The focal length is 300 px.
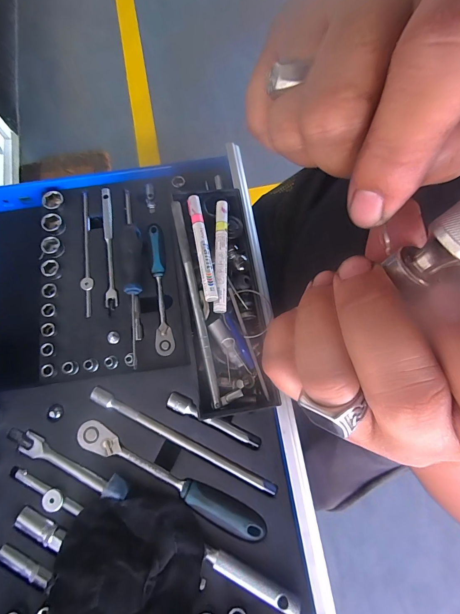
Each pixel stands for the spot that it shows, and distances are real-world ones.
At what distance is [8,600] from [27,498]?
0.093 metres

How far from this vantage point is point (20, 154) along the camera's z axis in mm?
1473

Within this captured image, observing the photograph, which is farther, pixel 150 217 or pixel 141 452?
pixel 150 217

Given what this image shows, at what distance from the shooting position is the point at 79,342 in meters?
0.389

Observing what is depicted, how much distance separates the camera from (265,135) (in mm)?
125

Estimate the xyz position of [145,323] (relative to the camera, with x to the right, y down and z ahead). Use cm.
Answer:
(-11.4, 2.1, 40.3)

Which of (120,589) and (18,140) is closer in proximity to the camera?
(120,589)

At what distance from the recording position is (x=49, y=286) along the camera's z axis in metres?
0.403

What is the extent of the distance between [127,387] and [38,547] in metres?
0.189

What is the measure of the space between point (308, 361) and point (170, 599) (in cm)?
36.7

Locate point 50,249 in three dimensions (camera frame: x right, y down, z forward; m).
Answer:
(-0.255, -0.082, 0.421)

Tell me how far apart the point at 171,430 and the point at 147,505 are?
7.9 centimetres

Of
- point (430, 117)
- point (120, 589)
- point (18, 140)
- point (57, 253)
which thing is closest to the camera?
point (430, 117)

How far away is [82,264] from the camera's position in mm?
424

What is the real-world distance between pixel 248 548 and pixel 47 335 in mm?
349

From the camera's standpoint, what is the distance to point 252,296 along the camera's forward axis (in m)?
0.376

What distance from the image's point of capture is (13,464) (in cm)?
35.2

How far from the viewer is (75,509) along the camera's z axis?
339 millimetres

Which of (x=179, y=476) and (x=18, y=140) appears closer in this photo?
(x=179, y=476)

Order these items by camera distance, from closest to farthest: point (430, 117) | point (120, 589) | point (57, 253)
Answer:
point (430, 117) → point (120, 589) → point (57, 253)

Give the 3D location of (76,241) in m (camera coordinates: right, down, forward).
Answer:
(-0.224, -0.096, 0.431)

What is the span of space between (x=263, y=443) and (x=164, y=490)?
12.6cm

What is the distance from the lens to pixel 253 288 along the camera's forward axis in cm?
37.6
